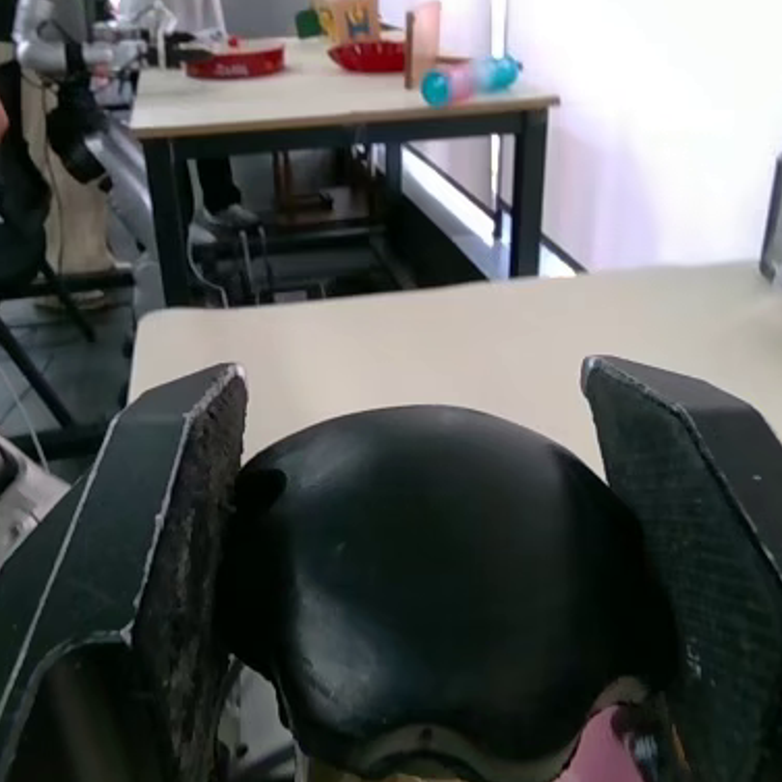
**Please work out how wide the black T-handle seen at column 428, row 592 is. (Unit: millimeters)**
My estimate is 43 mm.

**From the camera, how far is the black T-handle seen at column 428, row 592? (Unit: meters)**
It's about 0.070 m away.

